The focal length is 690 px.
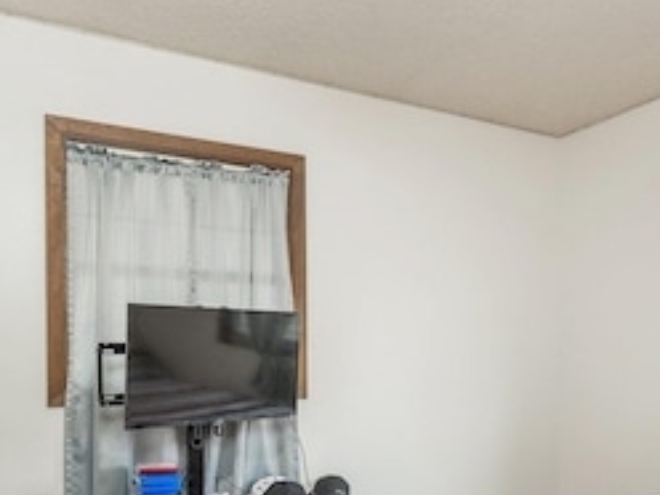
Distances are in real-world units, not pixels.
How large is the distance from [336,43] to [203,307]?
1.26 metres

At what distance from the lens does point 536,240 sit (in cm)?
408

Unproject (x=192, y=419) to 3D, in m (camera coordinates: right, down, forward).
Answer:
(-0.53, 0.69, 2.71)

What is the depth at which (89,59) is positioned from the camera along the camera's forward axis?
3.10 meters

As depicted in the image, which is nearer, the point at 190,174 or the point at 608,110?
the point at 190,174

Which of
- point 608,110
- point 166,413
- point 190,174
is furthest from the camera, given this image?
point 608,110

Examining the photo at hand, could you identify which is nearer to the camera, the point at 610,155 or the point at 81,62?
the point at 81,62

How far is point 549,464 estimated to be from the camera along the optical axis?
12.7 feet

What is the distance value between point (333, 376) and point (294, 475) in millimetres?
520

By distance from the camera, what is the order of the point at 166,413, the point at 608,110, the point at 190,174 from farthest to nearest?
1. the point at 608,110
2. the point at 190,174
3. the point at 166,413

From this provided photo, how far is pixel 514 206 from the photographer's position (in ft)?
13.3

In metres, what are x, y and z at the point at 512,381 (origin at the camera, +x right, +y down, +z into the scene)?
(1.06, 0.78, 3.84)

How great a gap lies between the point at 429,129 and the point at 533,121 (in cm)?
64

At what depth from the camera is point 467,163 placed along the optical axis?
3.93 metres

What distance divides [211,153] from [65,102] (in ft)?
1.98

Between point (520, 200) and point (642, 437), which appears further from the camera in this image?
point (520, 200)

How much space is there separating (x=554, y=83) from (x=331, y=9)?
4.12 ft

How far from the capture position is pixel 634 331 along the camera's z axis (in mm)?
3571

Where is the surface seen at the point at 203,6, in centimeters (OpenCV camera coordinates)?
(-46, -88, 290)

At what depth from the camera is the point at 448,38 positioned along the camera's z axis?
10.2 ft

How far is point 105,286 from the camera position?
116 inches

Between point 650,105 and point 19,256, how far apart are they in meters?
3.10

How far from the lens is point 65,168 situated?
2965 mm
